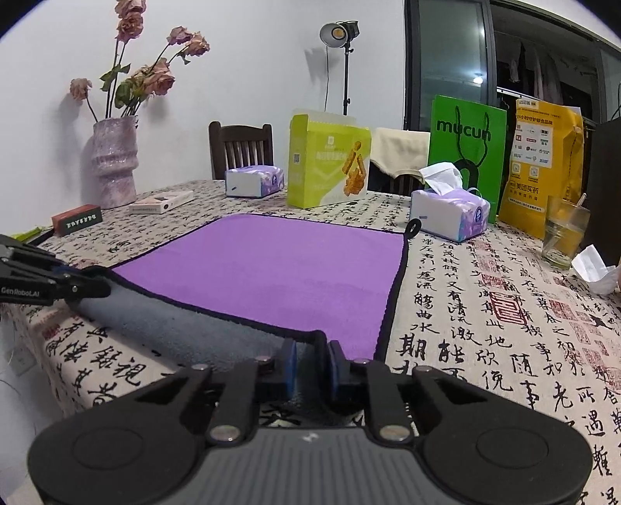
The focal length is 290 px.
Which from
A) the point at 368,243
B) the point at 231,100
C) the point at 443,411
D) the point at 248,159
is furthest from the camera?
the point at 248,159

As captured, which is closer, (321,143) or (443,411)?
(443,411)

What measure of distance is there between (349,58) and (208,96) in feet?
3.936

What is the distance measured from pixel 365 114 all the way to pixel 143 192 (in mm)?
1534

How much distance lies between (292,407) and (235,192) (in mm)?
593

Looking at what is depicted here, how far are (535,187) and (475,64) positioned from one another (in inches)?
71.53

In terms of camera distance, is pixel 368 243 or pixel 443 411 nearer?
pixel 443 411

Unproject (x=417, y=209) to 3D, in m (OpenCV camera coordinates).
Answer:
(0.171, -0.113, 0.435)

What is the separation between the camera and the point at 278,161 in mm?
1490

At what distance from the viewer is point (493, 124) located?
461 mm

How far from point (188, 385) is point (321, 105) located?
6.782 ft

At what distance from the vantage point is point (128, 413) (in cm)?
5.4

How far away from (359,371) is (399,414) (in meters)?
0.033

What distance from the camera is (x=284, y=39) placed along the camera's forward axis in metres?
1.218

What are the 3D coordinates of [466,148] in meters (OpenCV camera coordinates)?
(0.333, -0.281, 0.509)

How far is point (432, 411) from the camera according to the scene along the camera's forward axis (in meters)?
0.064

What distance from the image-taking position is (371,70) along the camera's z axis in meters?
1.570

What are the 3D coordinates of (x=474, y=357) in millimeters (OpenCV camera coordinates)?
(113, 54, 173)

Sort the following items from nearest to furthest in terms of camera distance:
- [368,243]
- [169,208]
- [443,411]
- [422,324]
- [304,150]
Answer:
[443,411]
[422,324]
[368,243]
[304,150]
[169,208]

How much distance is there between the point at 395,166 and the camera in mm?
1336

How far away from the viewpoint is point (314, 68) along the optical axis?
5.118 ft

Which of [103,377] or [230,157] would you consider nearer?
[103,377]

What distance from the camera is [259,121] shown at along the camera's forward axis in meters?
1.257
